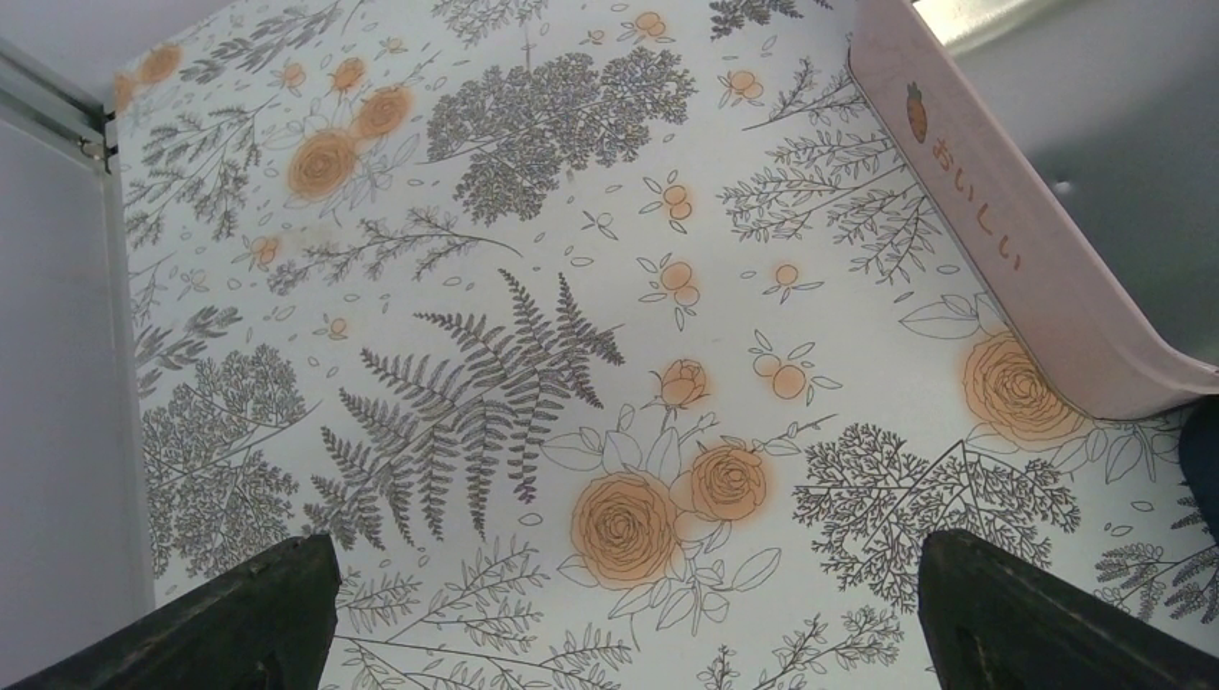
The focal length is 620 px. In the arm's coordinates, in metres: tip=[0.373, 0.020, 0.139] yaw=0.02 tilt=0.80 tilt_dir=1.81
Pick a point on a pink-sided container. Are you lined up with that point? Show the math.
Pink-sided container: pixel (1098, 89)
Spot straight below the gripper: (711, 566)
Offset right in the picture ≈ 0.155 m
Offset up in the picture ≈ 0.167 m
Picture right, in the arm's axes = (cos(yaw), sin(yaw)) = (cos(0.02), sin(0.02)) = (1.000, 0.020)
Picture up, in the arm's axes = (-sin(yaw), cos(yaw)) = (-0.020, 1.000)
Move = offset right × picture right + offset up × picture up = 0.155 × (1.000, 0.020) + 0.167 × (-0.020, 1.000) = (0.152, 0.170) m
New position = tip + move = (0.373, 0.020) + (0.152, 0.170) = (0.525, 0.190) m
Length of the move = √(0.152² + 0.170²) = 0.228 m
Lined up (within 0.02 m)? 0.228 ≥ 0.02, so no
